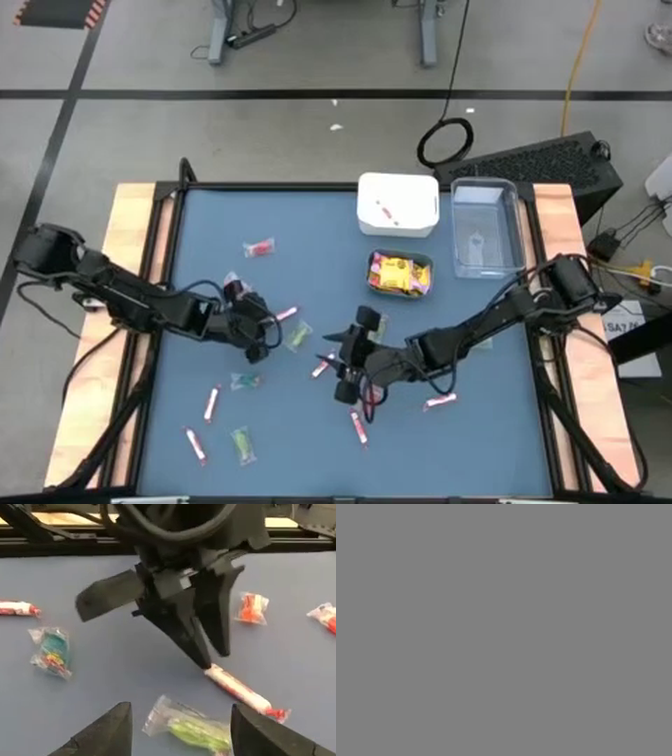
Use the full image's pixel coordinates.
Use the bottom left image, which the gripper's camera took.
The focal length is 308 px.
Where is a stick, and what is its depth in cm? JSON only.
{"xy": [243, 691], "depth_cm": 25.6}
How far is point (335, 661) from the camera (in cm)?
31.1
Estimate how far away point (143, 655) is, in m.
0.287
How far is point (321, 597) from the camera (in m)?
0.407
